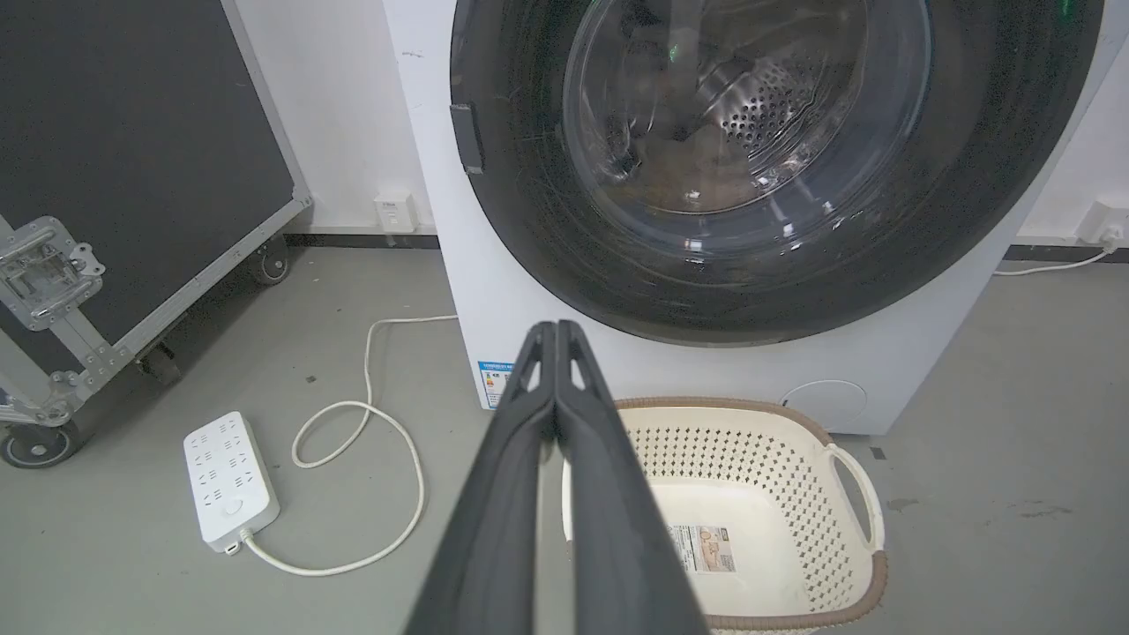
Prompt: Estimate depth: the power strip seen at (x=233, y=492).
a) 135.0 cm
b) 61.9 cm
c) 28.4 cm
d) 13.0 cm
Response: b) 61.9 cm

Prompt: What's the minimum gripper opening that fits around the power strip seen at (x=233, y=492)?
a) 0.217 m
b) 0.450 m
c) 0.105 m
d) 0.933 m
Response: c) 0.105 m

